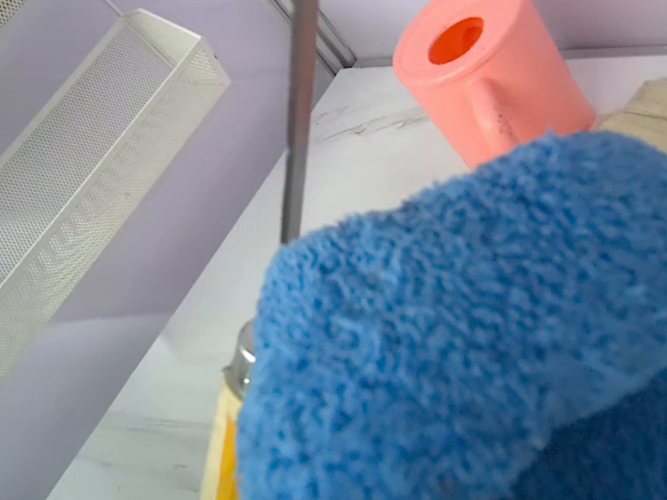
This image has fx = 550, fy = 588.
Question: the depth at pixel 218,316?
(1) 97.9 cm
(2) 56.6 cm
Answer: (2) 56.6 cm

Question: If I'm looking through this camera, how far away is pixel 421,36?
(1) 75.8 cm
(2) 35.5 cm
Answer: (2) 35.5 cm

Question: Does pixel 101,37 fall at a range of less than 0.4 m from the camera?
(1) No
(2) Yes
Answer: (1) No

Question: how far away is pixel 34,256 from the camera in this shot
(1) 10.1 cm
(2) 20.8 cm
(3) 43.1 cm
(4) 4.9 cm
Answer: (3) 43.1 cm

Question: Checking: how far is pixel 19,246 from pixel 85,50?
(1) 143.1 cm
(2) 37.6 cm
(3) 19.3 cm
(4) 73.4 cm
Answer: (3) 19.3 cm

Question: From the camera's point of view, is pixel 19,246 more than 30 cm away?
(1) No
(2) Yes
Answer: (2) Yes

